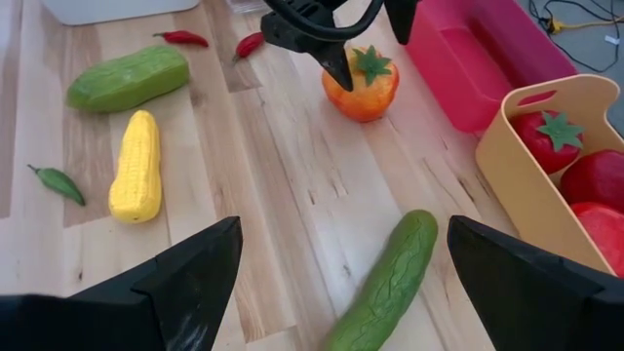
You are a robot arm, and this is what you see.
If the photo were a map with north at the top, would the green cucumber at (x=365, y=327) be south of the red chili at (x=180, y=37)?
a. yes
b. no
Answer: a
Using a depth slice that isolates whichever of the green cucumber and the red chili at (x=180, y=37) is nearer, would the slice contain the red chili at (x=180, y=37)?
a. yes
b. no
Answer: b
If the green cucumber were packed so it is in the same image column as the red tomato at (x=553, y=160), would that mean pushing it left?
a. yes
b. no
Answer: b
Does a tool sliding straight from the red tomato at (x=553, y=160) to the green cucumber move toward the image's left edge?
a. yes
b. no
Answer: a
If the camera were focused on the green cucumber, would switching to the red chili at (x=180, y=37) mean focusing nearer?
a. yes
b. no
Answer: b
